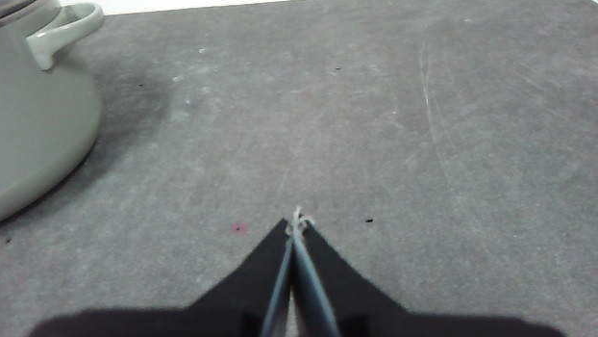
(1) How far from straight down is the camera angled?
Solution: 52°.
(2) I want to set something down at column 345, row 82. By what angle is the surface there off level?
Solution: 0°.
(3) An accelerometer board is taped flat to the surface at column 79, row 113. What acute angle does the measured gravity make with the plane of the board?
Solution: 0°.
